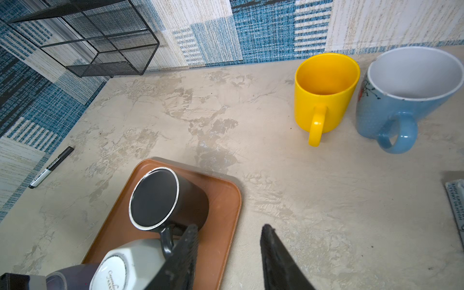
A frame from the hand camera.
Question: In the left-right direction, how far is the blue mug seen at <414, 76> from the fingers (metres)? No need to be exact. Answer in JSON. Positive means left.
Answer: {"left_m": -0.25}

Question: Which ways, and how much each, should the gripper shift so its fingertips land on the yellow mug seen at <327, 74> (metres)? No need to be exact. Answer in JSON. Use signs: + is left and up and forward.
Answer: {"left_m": -0.17, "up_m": 0.06, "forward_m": 0.22}

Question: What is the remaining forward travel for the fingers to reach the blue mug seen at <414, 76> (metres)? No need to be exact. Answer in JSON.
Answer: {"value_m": 0.17}

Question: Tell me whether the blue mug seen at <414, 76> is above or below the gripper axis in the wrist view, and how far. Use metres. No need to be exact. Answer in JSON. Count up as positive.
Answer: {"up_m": 0.06}

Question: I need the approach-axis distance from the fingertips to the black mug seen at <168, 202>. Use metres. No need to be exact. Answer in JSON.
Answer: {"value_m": 0.10}

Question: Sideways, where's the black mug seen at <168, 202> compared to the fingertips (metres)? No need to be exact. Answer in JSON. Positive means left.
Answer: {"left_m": 0.08}

